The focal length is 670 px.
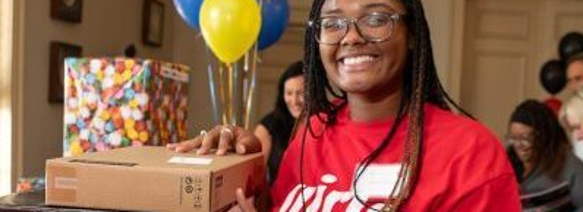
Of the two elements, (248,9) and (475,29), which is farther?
(475,29)

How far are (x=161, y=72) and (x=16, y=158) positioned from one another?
1.57 metres

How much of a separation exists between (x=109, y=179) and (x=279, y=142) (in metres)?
1.85

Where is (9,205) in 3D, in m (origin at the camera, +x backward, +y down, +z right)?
(-0.86, 0.13, -0.37)

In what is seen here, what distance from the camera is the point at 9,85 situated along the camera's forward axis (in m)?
2.81

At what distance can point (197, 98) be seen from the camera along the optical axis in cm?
511

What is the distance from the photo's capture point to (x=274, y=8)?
2492 mm

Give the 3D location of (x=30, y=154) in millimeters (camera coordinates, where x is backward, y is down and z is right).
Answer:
(-2984, 222, -1197)

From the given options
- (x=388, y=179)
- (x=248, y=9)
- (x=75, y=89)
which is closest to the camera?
(x=388, y=179)

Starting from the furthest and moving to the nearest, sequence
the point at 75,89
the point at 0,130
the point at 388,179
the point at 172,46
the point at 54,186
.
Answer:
the point at 172,46 > the point at 0,130 > the point at 75,89 > the point at 388,179 > the point at 54,186

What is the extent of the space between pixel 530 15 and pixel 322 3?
13.9 feet

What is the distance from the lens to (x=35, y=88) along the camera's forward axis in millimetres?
3009

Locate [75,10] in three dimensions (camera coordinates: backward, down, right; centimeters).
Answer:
(-329, -48, -109)

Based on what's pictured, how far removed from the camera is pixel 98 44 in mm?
3641

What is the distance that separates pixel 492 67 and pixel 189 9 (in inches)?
125

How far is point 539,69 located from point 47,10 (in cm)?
350

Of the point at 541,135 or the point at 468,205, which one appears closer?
the point at 468,205

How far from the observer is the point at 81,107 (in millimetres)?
1610

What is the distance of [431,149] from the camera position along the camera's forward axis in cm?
103

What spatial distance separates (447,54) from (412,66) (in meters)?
3.89

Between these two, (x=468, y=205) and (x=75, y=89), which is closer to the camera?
(x=468, y=205)

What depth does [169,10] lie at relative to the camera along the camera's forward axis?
16.0 feet

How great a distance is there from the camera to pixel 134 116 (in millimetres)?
1546
